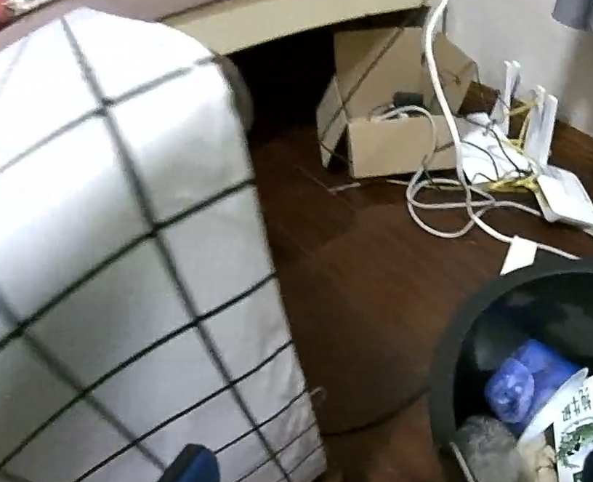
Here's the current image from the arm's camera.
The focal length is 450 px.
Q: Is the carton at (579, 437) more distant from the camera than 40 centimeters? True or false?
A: false
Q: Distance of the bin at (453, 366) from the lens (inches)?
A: approx. 9.7 inches
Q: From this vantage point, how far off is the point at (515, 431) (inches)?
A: approx. 11.7 inches
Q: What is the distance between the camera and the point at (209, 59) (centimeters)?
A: approx. 11.4 centimeters
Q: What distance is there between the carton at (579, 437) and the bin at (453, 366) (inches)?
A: approx. 6.4 inches
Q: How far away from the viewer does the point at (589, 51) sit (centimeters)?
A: approx. 64.2 centimeters
